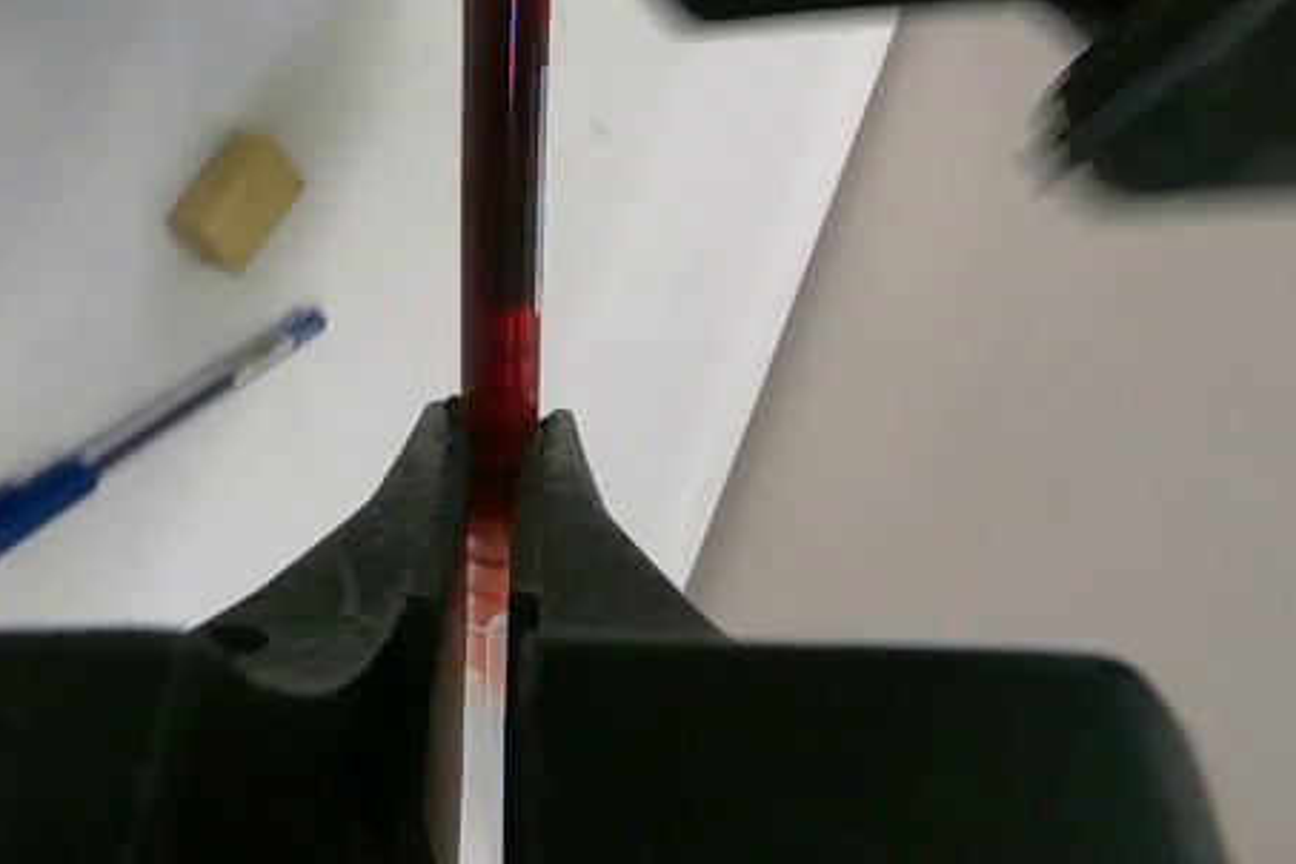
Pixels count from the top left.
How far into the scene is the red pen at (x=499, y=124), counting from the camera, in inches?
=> 5.0 inches.
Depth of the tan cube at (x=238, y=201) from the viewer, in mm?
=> Roughly 285 millimeters.
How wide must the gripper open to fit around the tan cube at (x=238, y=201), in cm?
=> Probably around 2.4 centimeters.
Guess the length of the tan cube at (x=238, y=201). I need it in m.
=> Roughly 0.035 meters at its longest.
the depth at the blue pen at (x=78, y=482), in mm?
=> Around 270 millimeters.
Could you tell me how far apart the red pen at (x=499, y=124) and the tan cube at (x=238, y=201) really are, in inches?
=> The distance is about 6.8 inches.
